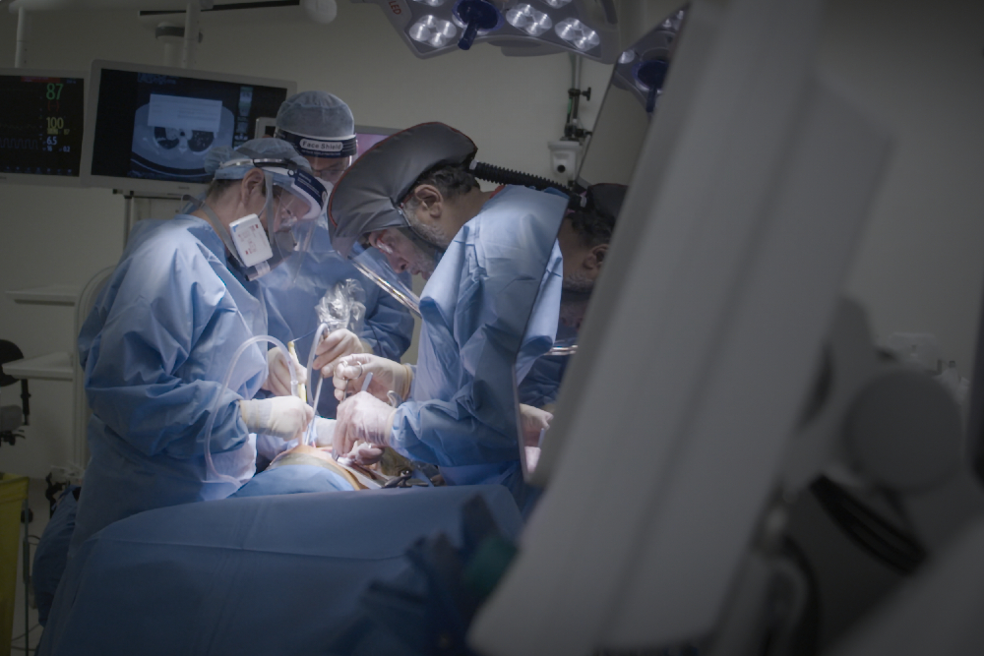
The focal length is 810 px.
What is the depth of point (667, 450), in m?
0.70
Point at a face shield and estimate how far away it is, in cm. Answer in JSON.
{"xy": [383, 209], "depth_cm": 184.4}
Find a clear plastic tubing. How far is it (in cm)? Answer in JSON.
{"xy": [218, 399], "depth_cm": 167.9}
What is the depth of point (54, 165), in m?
2.38
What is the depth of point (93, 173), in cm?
228.2
